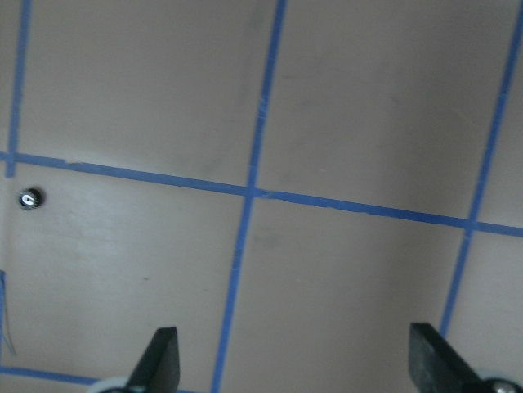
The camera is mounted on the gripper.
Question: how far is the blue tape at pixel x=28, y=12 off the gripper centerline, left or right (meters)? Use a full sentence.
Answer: Lining my fingers up with the blue tape at pixel x=28, y=12 takes a sideways move of 0.241m left.

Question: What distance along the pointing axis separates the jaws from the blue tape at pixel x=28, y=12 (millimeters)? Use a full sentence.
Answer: To be level with the blue tape at pixel x=28, y=12, the gripper must still advance 231mm.

